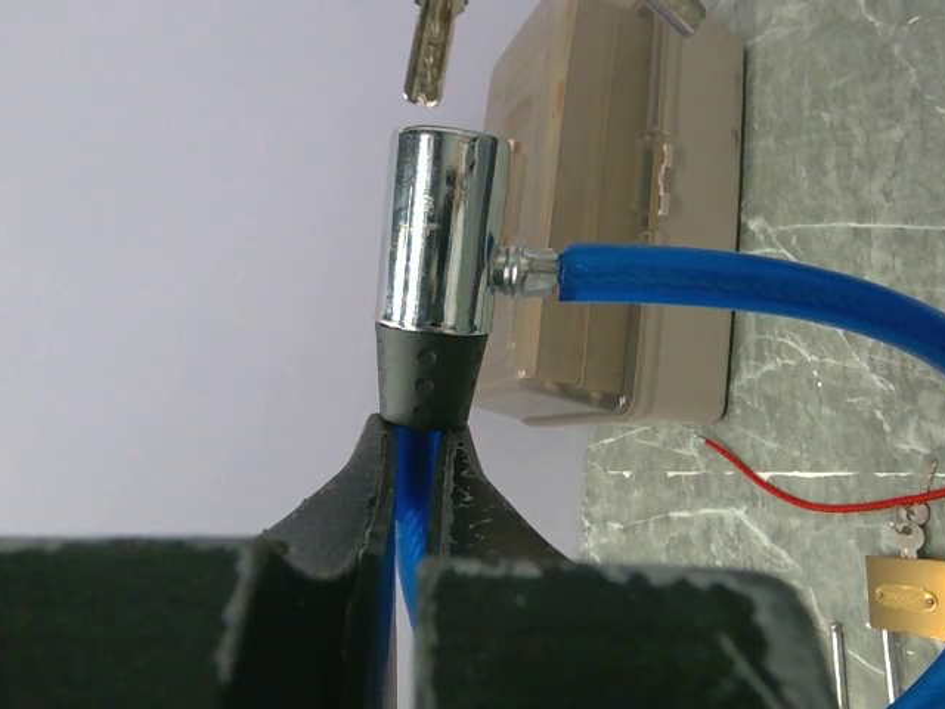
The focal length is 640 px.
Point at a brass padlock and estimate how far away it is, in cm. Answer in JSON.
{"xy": [916, 587], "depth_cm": 38.5}
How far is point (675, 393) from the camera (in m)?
0.56
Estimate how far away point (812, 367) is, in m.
0.50
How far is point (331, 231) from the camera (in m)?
0.73
